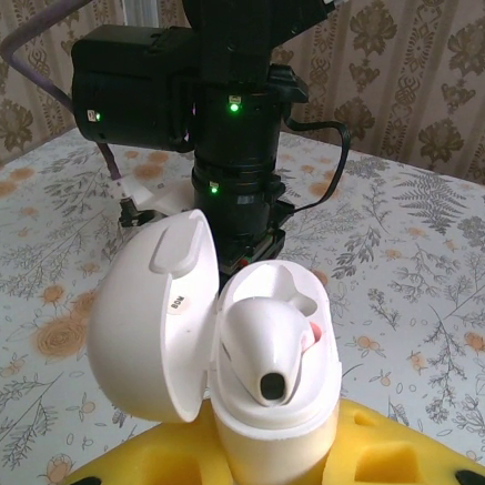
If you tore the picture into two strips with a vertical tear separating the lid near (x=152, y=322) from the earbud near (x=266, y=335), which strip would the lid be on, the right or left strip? Left.
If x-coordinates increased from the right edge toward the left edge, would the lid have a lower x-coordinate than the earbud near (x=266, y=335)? No.
